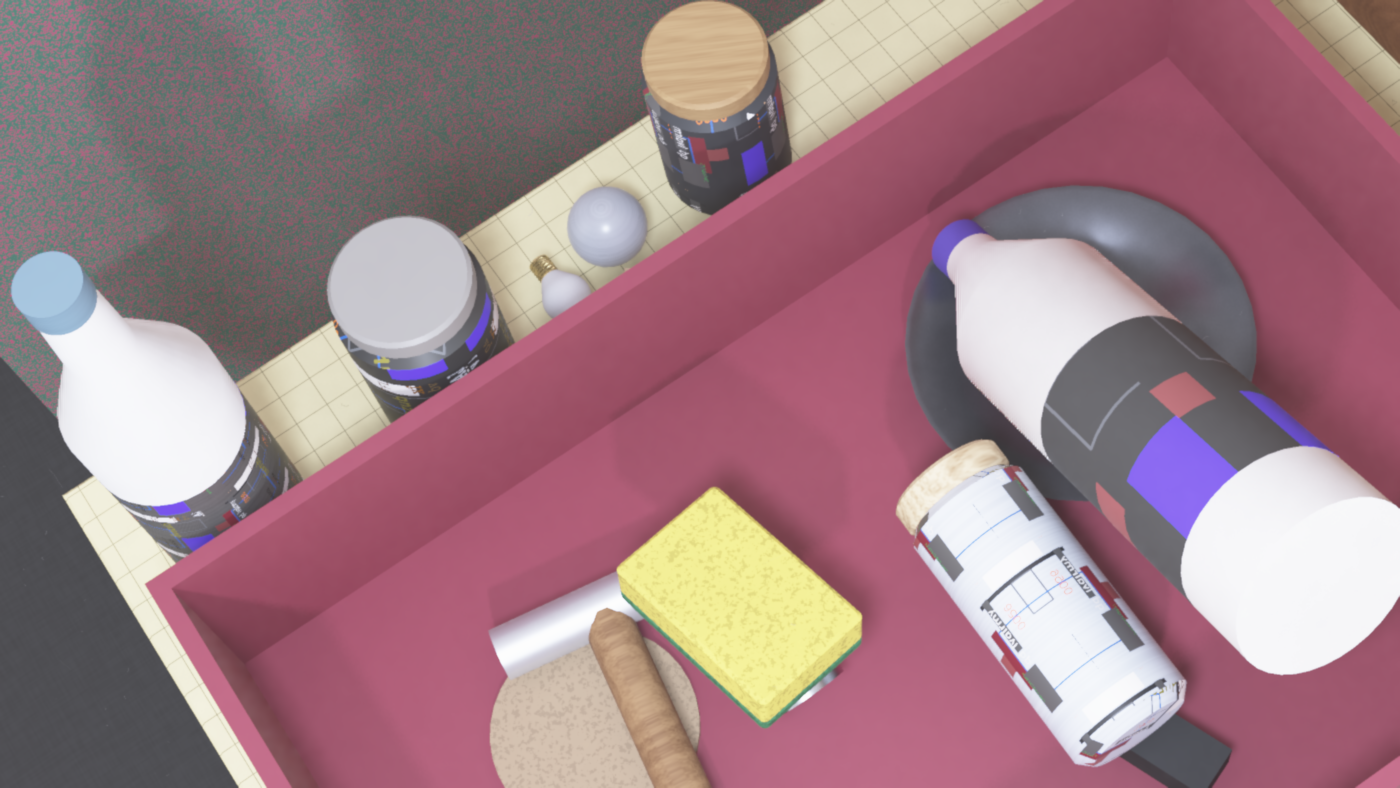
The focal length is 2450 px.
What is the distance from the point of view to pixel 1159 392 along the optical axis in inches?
41.86

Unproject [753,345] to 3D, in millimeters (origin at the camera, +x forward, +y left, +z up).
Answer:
(1274, -28, 25)

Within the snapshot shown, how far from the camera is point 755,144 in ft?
4.09

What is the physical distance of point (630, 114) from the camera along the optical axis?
177.1 centimetres

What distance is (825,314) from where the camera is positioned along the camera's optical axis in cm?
127.6

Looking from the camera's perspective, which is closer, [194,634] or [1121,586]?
[194,634]

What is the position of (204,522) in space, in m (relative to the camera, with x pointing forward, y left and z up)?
(1.141, 0.231, -0.060)

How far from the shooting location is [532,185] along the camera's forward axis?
1767 millimetres

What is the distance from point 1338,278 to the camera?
125.0 centimetres

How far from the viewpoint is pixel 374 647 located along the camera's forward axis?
48.50 inches

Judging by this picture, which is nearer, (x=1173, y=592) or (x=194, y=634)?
(x=194, y=634)

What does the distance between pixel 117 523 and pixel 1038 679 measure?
492 mm

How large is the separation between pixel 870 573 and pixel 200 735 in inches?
38.14

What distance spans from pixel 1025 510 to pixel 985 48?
0.760 ft

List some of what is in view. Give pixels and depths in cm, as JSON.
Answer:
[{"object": "jar", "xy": [1040, 603], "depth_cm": 110.9}]

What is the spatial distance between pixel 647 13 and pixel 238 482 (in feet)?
2.13

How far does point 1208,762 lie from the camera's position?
44.72 inches
